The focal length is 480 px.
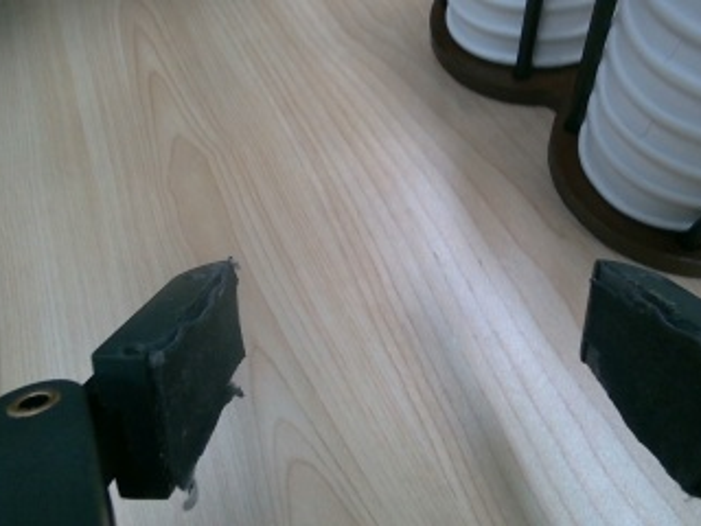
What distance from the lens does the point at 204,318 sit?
80 millimetres

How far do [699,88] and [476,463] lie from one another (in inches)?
4.97

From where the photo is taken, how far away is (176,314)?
7.6 centimetres

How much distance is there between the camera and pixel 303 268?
7.87 inches

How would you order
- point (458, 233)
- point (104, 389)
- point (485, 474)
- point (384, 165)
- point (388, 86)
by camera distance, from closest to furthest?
point (104, 389) → point (485, 474) → point (458, 233) → point (384, 165) → point (388, 86)

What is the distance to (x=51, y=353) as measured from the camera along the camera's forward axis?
20.4 cm

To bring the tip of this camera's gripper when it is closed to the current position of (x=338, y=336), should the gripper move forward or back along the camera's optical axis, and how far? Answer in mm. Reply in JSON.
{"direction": "forward", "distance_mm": 71}

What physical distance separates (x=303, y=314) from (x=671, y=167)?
13.7 cm

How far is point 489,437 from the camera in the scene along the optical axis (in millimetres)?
156

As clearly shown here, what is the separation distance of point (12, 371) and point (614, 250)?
24.9cm

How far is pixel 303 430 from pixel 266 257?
7.4 centimetres

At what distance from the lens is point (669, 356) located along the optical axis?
6.9 cm

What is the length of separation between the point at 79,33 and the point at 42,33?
0.03 meters

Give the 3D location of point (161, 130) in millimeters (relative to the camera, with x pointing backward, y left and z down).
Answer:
(-255, 100, -70)

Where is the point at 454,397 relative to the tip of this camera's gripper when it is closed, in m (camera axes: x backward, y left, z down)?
(-0.052, -0.022, 0.040)

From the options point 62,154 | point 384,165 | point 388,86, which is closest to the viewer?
point 384,165

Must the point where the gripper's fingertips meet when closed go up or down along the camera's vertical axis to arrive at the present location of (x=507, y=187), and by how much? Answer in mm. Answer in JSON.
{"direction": "up", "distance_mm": 39}

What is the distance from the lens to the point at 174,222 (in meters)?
0.23

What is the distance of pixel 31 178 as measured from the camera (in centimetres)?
25.7

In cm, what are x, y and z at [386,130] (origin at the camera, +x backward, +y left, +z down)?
(-22.7, -1.8, -6.3)

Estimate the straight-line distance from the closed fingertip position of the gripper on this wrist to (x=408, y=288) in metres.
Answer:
0.07

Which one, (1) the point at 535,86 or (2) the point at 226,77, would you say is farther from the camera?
(2) the point at 226,77

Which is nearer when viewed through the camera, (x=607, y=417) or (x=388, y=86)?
(x=607, y=417)

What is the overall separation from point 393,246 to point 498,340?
0.186 feet

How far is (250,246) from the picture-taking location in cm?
21.0

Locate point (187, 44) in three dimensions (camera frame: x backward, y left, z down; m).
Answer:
(-0.286, 0.096, -0.129)

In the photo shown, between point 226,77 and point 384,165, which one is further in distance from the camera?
point 226,77
